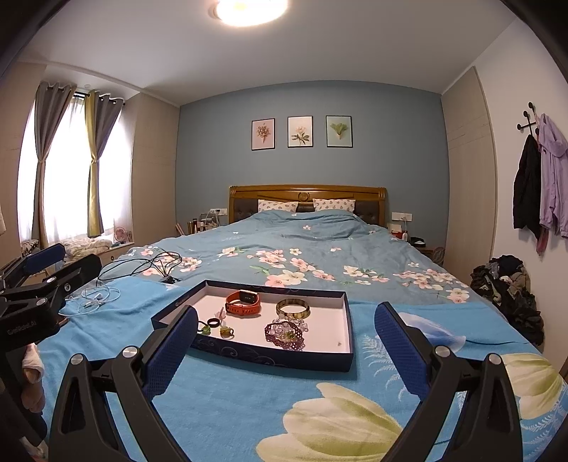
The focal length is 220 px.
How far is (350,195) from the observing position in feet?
7.280

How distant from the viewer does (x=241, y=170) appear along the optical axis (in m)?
2.532

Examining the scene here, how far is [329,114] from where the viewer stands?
2.162 meters

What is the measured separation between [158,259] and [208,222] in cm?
173.0

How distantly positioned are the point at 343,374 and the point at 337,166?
2.353 m

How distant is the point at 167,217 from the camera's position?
106.25 inches

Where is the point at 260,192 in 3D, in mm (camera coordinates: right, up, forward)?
(-281, 609, 2442)

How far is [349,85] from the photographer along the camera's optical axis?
2.018m

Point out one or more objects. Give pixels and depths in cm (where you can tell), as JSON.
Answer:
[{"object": "black cable", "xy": [142, 265]}, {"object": "greenish bangle", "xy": [293, 308]}, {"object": "white cable", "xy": [94, 297]}, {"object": "orange smartwatch", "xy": [243, 303]}, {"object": "shallow dark blue box", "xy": [270, 359], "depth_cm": 24.6}]

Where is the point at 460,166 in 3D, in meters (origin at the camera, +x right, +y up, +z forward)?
(1.905, 0.868, 1.678)

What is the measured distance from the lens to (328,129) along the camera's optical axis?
2.207 metres

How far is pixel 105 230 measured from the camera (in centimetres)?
200.6

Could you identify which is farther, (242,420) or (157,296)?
(157,296)

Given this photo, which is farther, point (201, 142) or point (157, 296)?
point (201, 142)

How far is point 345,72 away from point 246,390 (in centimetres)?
278.5

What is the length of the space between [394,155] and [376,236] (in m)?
1.175

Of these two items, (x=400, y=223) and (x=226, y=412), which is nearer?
(x=226, y=412)

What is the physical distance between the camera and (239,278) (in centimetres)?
67.2
